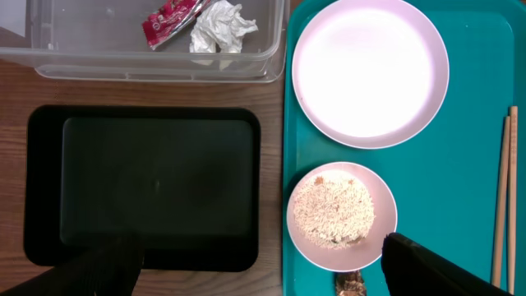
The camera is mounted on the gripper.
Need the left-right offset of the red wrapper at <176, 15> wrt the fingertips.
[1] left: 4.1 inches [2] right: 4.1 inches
1
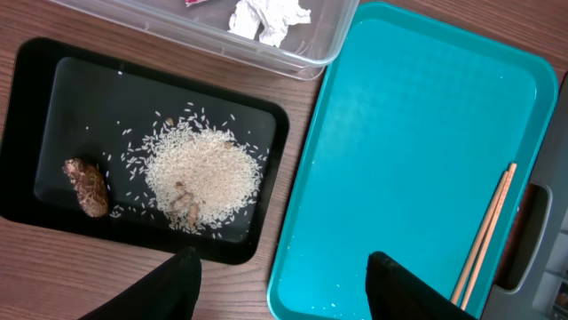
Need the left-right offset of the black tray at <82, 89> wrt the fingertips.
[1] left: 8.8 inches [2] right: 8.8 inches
1
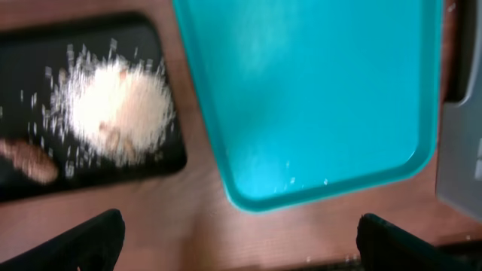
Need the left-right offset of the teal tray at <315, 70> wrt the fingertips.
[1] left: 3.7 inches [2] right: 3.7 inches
2
